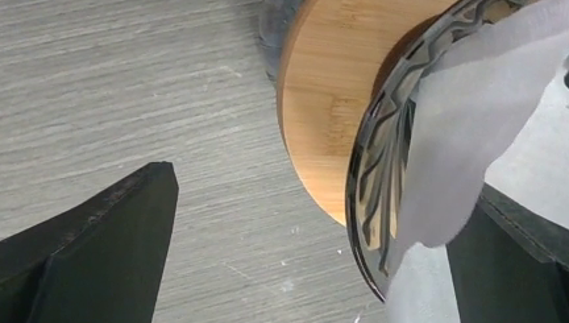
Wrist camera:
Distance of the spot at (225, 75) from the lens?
About 284 millimetres.
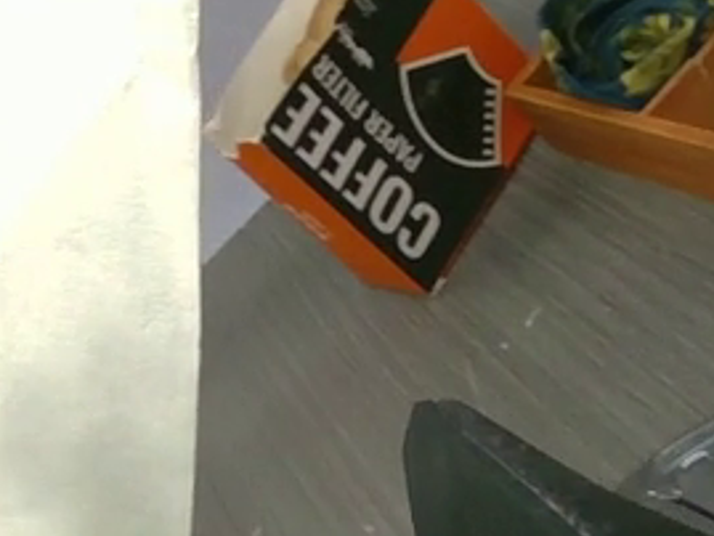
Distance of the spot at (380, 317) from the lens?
About 604 millimetres.
